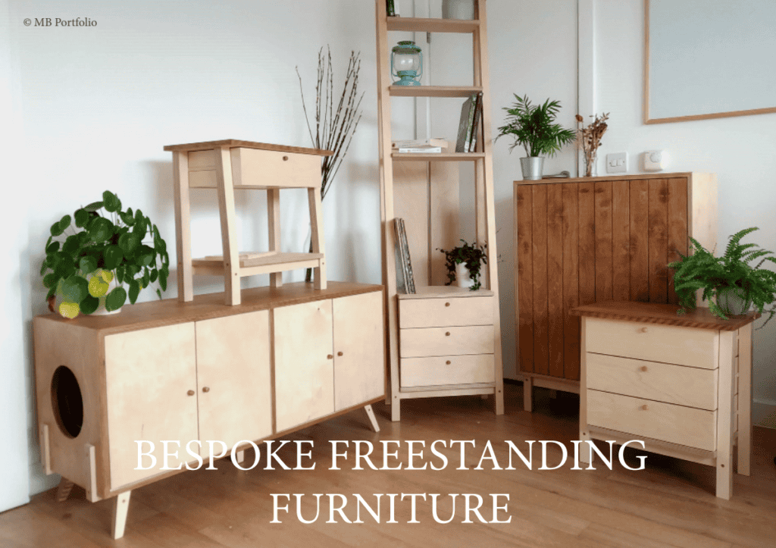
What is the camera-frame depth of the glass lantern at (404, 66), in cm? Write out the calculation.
Edge pixels: (406, 40), (406, 85)
Real size parallel to the image plane ≈ 23.1 cm
Size in pixels = 85 - 40 = 45 px
Focal length ≈ 650 px
Distance = focal length × real size / size in pixels = 650 × 23.1 / 45 = 333.7 cm
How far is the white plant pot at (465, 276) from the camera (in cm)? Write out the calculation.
Edge pixels: (461, 262), (467, 287)
Real size parallel to the image plane ≈ 13.6 cm
Size in pixels = √((467 - 461)² + (287 - 262)²) = 26 px
Distance = focal length × real size / size in pixels = 650 × 13.6 / 26 = 340.0 cm
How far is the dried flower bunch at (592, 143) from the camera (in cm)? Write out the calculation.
Edge pixels: (582, 118), (586, 175)
Real size parallel to the image plane ≈ 29.4 cm
Size in pixels = √((586 - 582)² + (175 - 118)²) = 57 px
Distance = focal length × real size / size in pixels = 650 × 29.4 / 57 = 335.3 cm
